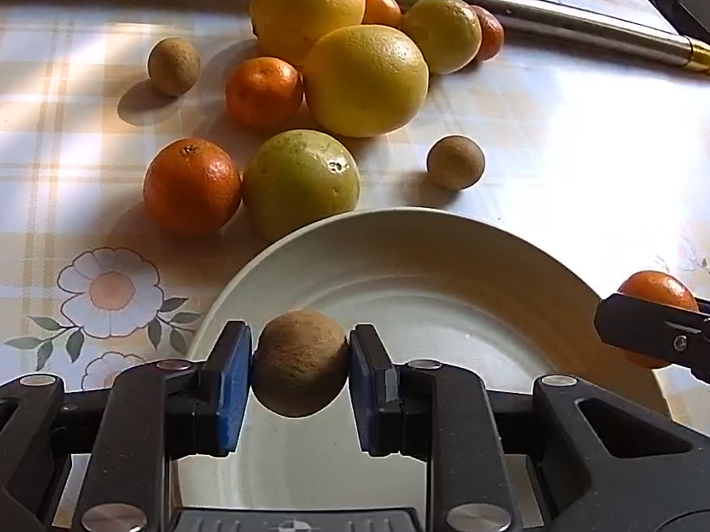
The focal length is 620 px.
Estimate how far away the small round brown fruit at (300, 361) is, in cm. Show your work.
Physical span ~ 2.5 cm
Endpoints: (297, 417), (304, 310)
Span in the image = sqrt((304 - 297)**2 + (417 - 310)**2) = 107 px
Distance from the camera = focal length * physical span / span in the image = 620 * 2.5 / 107 = 14.5 cm
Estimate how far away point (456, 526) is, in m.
0.06
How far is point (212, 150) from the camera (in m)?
0.24
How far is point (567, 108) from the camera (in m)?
0.38
